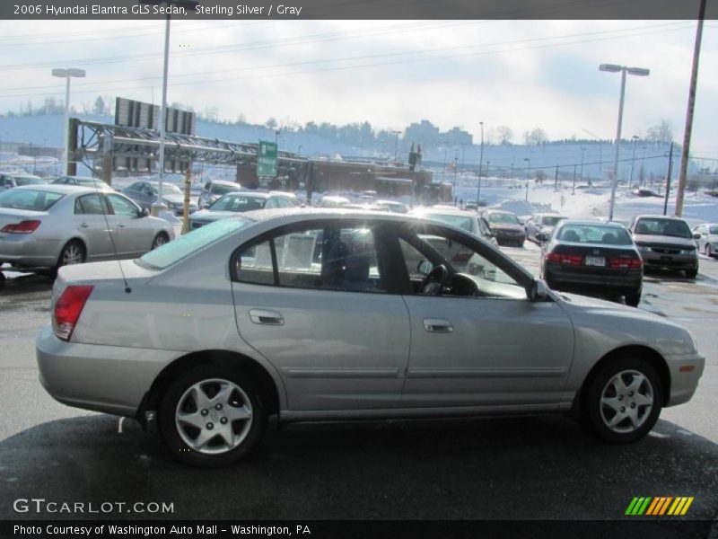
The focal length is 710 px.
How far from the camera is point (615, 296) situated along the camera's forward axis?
1301 centimetres

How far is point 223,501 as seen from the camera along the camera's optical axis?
3.76 meters

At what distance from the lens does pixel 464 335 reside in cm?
455

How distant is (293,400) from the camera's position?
170 inches

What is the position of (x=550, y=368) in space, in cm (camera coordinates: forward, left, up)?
(477, -128, -66)

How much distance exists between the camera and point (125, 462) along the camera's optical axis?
13.8 feet

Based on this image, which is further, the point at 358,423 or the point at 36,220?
the point at 36,220

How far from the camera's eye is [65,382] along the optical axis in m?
4.09

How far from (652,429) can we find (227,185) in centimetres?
3165

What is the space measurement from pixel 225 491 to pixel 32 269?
367 inches

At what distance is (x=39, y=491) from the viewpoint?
3.74 meters

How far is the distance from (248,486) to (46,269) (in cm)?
942

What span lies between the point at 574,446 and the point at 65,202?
9.40 metres

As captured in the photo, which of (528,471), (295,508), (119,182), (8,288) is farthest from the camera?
(119,182)

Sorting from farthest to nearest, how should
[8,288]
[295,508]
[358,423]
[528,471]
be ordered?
[8,288], [358,423], [528,471], [295,508]

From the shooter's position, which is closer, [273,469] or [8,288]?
[273,469]

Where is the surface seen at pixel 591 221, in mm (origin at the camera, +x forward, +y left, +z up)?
(13812, -4514, 931)

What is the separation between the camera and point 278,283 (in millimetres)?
4348

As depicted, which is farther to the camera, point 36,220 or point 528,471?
point 36,220

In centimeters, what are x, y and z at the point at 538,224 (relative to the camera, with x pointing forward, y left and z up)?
(3512, -883, 223)

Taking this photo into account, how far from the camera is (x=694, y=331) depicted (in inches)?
403

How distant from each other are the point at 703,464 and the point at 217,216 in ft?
40.7

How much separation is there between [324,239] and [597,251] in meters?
8.75
